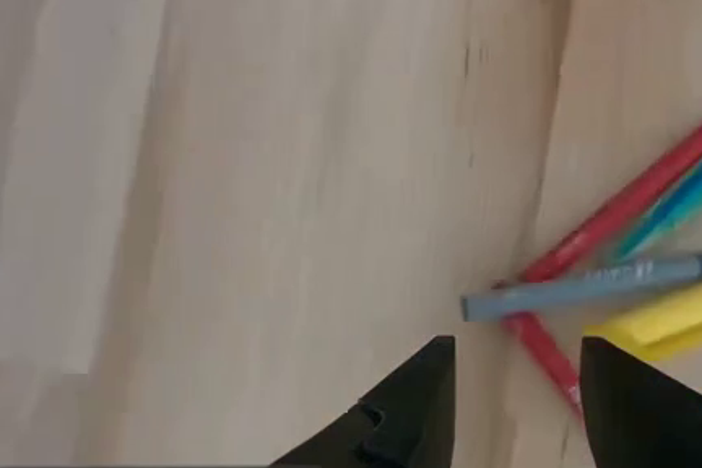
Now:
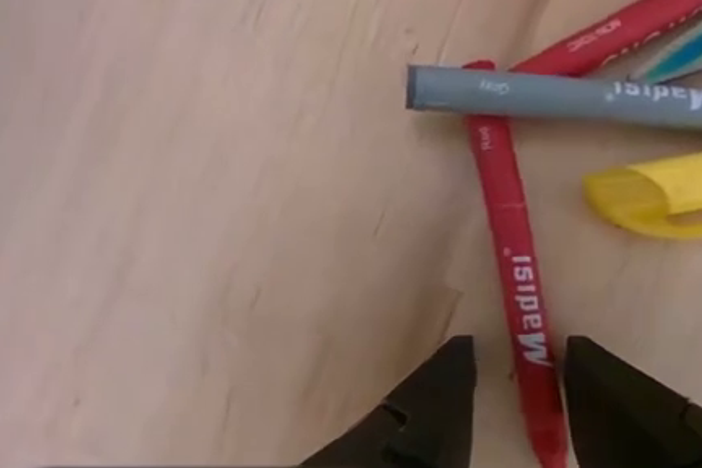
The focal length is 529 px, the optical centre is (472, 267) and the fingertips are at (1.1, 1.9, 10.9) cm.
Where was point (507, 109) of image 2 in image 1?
[525, 308]
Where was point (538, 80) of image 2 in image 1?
[539, 286]
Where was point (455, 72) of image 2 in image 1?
[488, 294]
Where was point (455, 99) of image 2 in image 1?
[492, 311]
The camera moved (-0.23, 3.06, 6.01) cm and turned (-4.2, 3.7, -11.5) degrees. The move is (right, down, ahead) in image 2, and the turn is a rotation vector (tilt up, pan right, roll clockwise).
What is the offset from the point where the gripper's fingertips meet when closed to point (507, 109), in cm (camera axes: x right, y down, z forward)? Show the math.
In image 1: (525, 308)
Lens distortion: small
Corrected for the turn = (525, 308) rotated by (4.2, -3.7, 11.5) degrees = (485, 276)
Shift in y = 276 - 109 = 167 px
Pixels from centre = 276 - 267 = 9 px
Depth = (focal length * move down - pixels from centre * move ahead) / shift = (529 * 3.06 - 9 * 6.01) / 167 = (1618.74 - 54.09) / 167 = 1564.65 / 167 = 9.4 cm
Right of the camera = (x - centre x) * depth / focal length = (507 - 472) * 9.4 / 529 = 0.6 cm
Down from the camera = (y - centre y) * depth / focal length = (109 - 267) * 9.4 / 529 = -2.8 cm
Offset = (right, down, depth) - fingertips = (0.6, -2.8, 9.4) - (1.1, 1.9, 10.9) = (-0.5, -4.7, -1.5) cm
Is that point where the fingertips would close? no
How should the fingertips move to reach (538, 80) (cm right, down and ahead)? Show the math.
In image 1: (539, 286)
Lens distortion: small
Corrected for the turn = (539, 286) rotated by (4.2, -3.7, 11.5) degrees = (503, 257)
Shift in y = 257 - 80 = 177 px
Pixels from centre = 257 - 267 = -10 px
Depth = (focal length * move down - pixels from centre * move ahead) / shift = (529 * 3.06 - (-10) * 6.01) / 177 = (1618.74 - (-60.1)) / 177 = 1678.84 / 177 = 9.5 cm
Right of the camera = (x - centre x) * depth / focal length = (538 - 472) * 9.5 / 529 = 1.2 cm
Down from the camera = (y - centre y) * depth / focal length = (80 - 267) * 9.5 / 529 = -3.4 cm
Offset = (right, down, depth) - fingertips = (1.2, -3.4, 9.5) - (1.1, 1.9, 10.9) = (0.1, -5.3, -1.4) cm
Is that point where the fingertips would close? no
